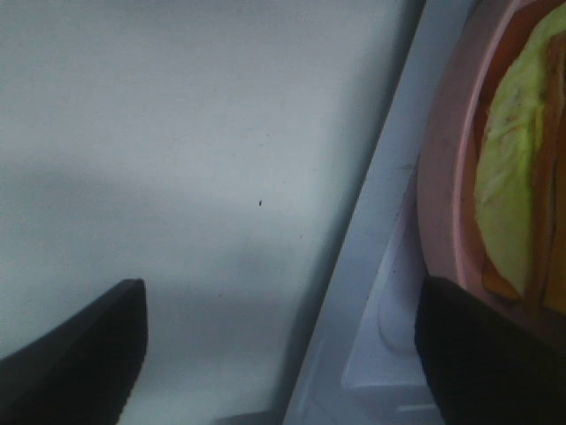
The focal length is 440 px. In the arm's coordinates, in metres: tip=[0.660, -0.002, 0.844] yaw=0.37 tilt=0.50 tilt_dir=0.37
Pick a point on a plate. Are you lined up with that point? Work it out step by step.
Plate: at (447, 177)
Spot straight below the gripper: (178, 199)
Offset right in the picture ≈ 0.091 m
Offset up in the picture ≈ 0.016 m
Picture right, in the arm's axes = (cos(yaw), sin(yaw)) = (cos(0.37), sin(0.37)) = (0.932, 0.362)
Picture up, in the arm's axes = (-sin(yaw), cos(yaw)) = (-0.362, 0.932)
Move = offset right × picture right + offset up × picture up = 0.091 × (0.932, 0.362) + 0.016 × (-0.362, 0.932) = (0.079, 0.048) m
New position = tip + move = (0.660, -0.002) + (0.079, 0.048) = (0.739, 0.046) m
Length of the move = √(0.079² + 0.048²) = 0.092 m
Lined up (within 0.02 m)? 0.092 ≥ 0.02, so no
